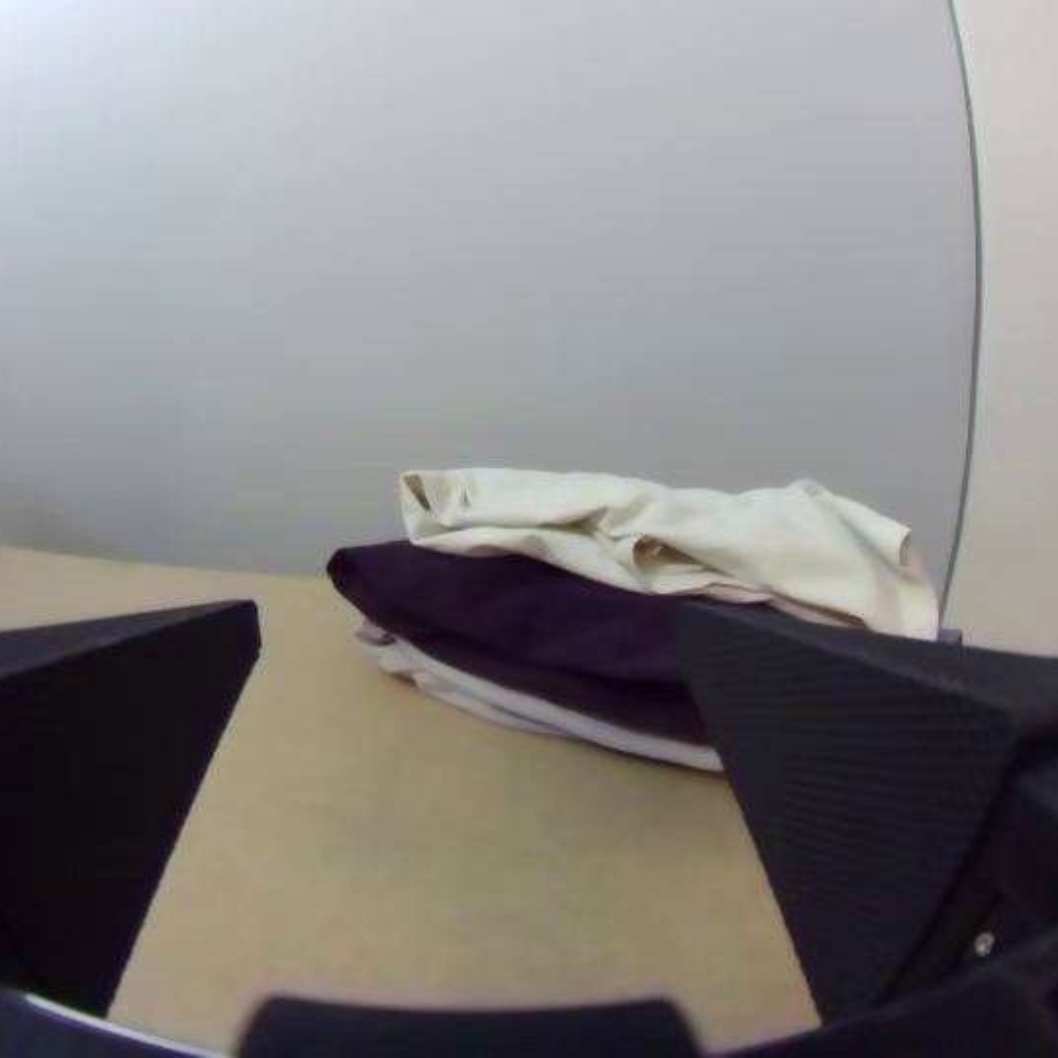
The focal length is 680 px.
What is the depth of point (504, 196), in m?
0.637
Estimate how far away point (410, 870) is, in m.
0.241
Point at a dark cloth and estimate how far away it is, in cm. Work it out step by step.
Position in the image: (528, 625)
Endpoints: (509, 686), (542, 563)
Size in the image = √((542 − 509)² + (686 − 563)²) = 127 px
Real size ≈ 6.9 cm
Depth = focal length × real size ÷ size in the image = 680 × 6.9 ÷ 127 = 36.9 cm
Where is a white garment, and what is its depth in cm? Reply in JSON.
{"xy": [796, 549], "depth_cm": 30.0}
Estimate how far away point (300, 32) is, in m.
0.608
